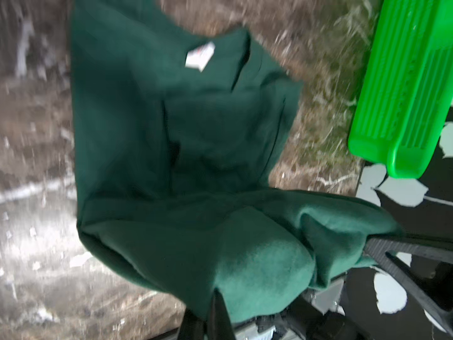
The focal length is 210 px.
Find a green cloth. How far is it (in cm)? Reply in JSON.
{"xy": [150, 145], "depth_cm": 23.2}
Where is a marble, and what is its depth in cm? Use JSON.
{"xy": [16, 306], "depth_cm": 20.3}
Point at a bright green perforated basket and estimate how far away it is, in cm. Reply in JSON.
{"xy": [424, 33], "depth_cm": 35.1}
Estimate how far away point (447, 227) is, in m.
0.49
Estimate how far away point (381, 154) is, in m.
0.41
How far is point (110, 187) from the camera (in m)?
0.21
